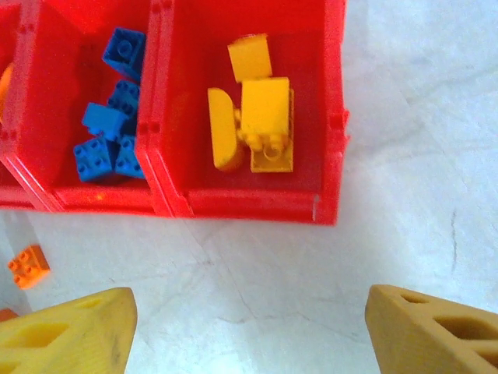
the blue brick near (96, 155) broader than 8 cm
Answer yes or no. no
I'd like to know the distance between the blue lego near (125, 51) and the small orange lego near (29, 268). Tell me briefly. Somewhere around 22.6 cm.
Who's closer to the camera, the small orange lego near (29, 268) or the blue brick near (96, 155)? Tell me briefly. The blue brick is closest.
